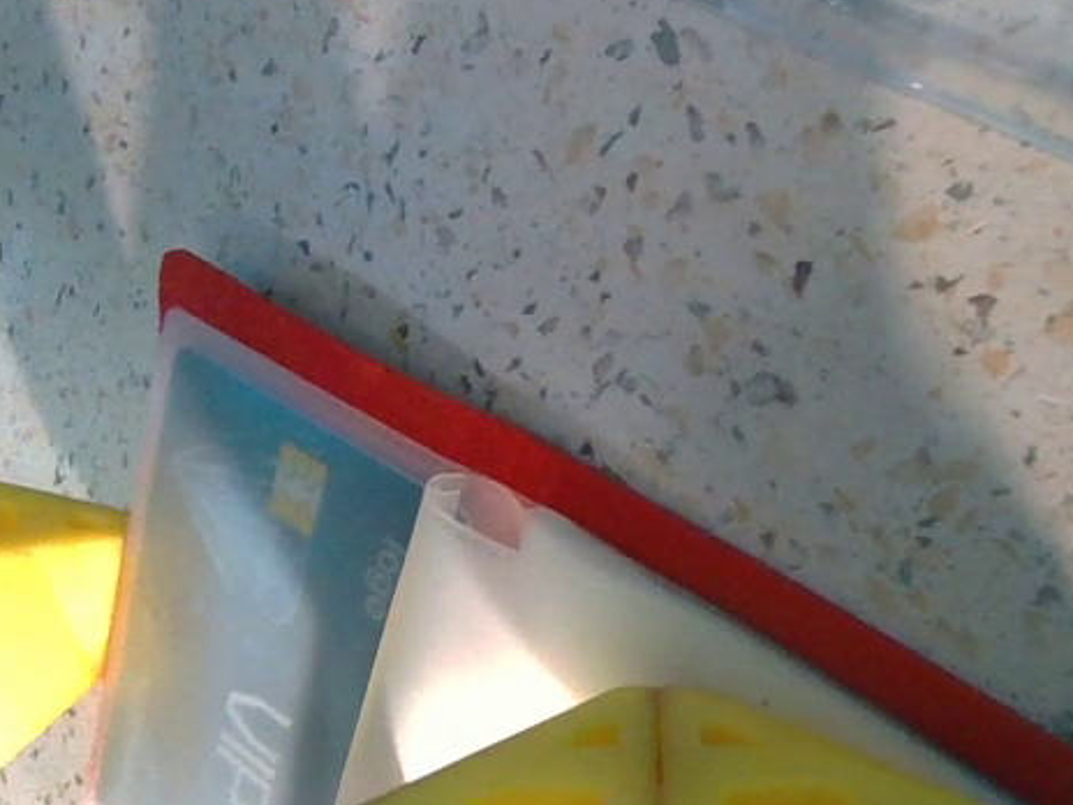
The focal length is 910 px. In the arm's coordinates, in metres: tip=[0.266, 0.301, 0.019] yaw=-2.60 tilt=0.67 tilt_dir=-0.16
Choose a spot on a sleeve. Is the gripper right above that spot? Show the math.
Sleeve: at (472, 646)
Spot straight below the gripper: (705, 706)
Error right in the image ≈ -0.025 m
Error up in the image ≈ 0.006 m
Image right, in the arm's axes = (cos(yaw), sin(yaw)) = (cos(-2.60), sin(-2.60)) = (-0.857, -0.516)
Image up, in the arm's axes = (-sin(yaw), cos(yaw)) = (0.516, -0.857)
Move = error right × image right + error up × image up = -0.025 × (-0.857, -0.516) + 0.006 × (0.516, -0.857) = (0.025, 0.008) m
Goal = tip + move = (0.266, 0.301) + (0.025, 0.008) = (0.291, 0.309) m
Distance to move = √(0.025² + 0.008²) = 0.026 m
Lined up (within 0.02 m)? 0.026 ≥ 0.02, so no
